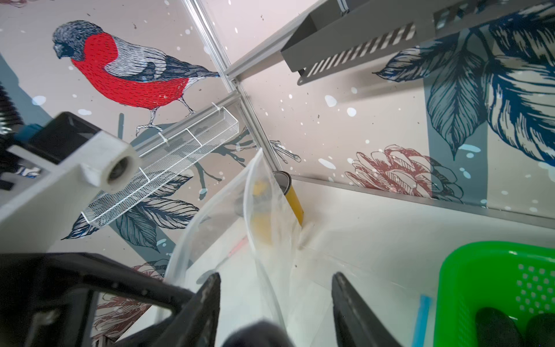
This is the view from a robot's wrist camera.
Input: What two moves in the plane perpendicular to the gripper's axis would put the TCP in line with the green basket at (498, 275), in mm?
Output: 279 mm right, 131 mm down
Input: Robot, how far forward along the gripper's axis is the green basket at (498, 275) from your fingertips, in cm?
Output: 10.4 cm
